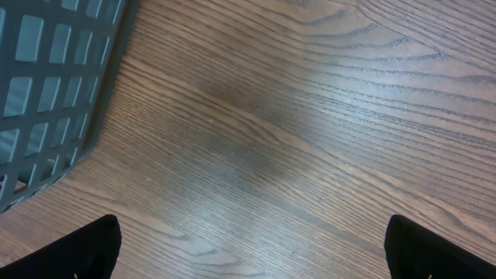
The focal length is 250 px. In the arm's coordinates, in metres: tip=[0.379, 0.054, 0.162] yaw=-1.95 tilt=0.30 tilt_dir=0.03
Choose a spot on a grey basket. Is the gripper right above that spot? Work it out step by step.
Grey basket: pixel (64, 36)
Spot straight below the gripper: (269, 144)
Error right in the picture: about -0.132 m
Error up in the picture: about 0.088 m
Picture right, in the arm's axes = (cos(yaw), sin(yaw)) = (cos(-1.95), sin(-1.95)) = (-0.370, -0.929)
Picture up, in the arm's axes = (-sin(yaw), cos(yaw)) = (0.929, -0.370)
Move = error right * picture right + error up * picture up = -0.132 * (-0.370, -0.929) + 0.088 * (0.929, -0.370) = (0.131, 0.090) m
Target = tip + move = (0.379, 0.054) + (0.131, 0.090) = (0.510, 0.144) m
Distance to move = sqrt(0.131^2 + 0.090^2) = 0.159 m
Lined up (within 0.02 m)? 0.159 >= 0.02, so no
